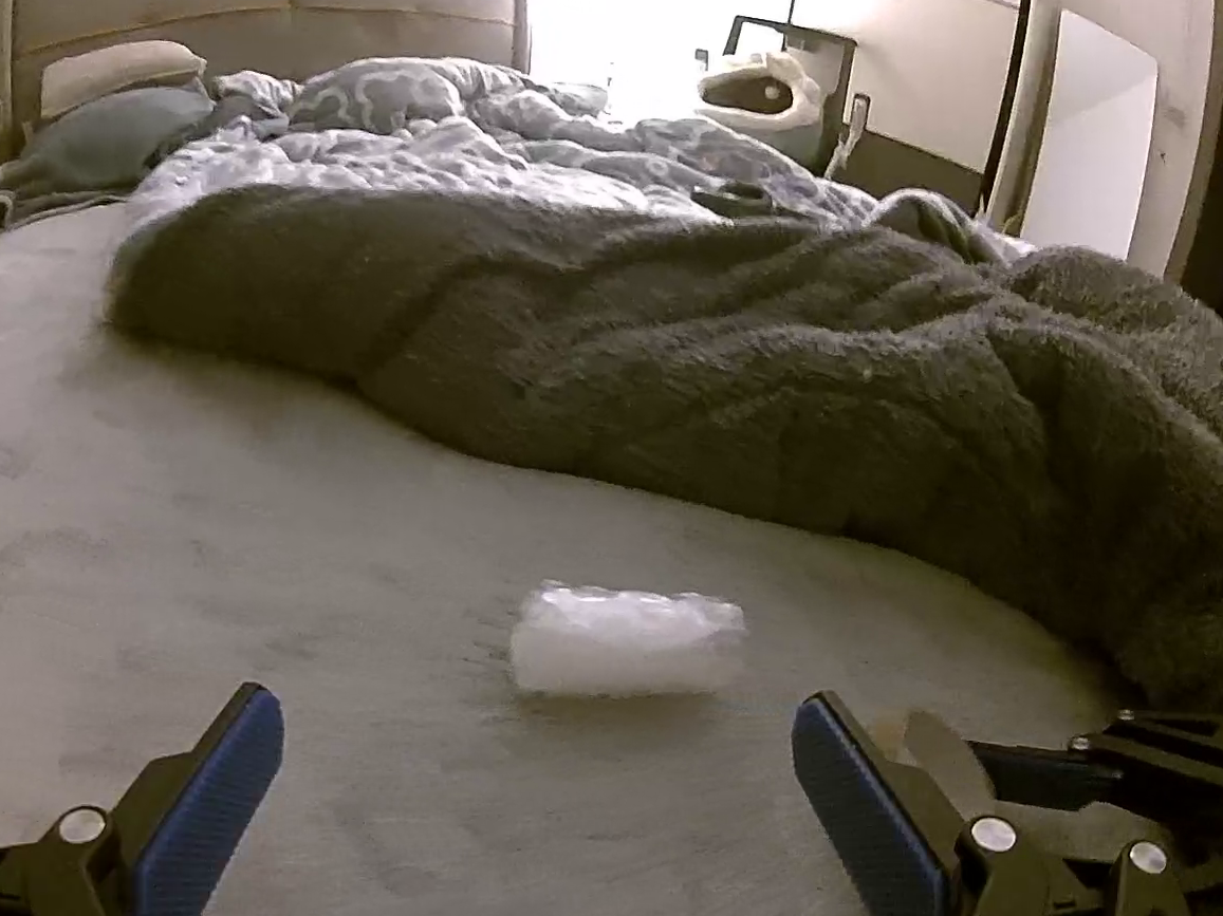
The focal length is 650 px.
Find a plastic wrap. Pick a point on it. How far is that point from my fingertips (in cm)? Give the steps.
Where the fingertips would meet: at (530, 678), depth: about 13.1 cm
Plastic wrap: at (629, 641), depth: about 17.5 cm
Ahead = object depth - fingertip depth = 17.5 - 13.1 = 4.4 cm
Right of the fingertips: about 2.7 cm
Down from the fingertips: about 0.2 cm
Total distance = sqrt(ahead^2 + right^2 + down^2) = sqrt(4.4^2 + 2.7^2 + 0.2^2) = 5.2 cm
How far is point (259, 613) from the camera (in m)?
0.205
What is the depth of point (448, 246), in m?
0.281
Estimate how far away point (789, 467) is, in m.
0.251
